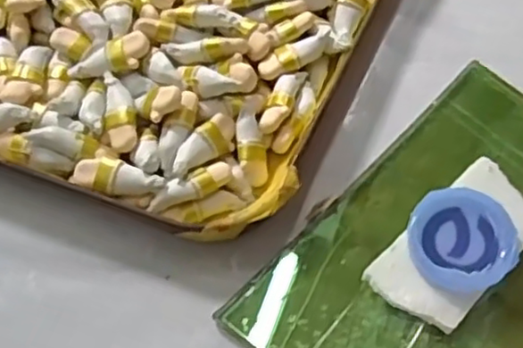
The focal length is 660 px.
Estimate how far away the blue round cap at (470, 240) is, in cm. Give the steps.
Edge pixels: (407, 240), (519, 240)
Real span ≈ 2.8 cm
Span in the image = 519 − 407 = 112 px
Distance = focal length × real span ÷ span in the image = 660 × 2.8 ÷ 112 = 16.5 cm
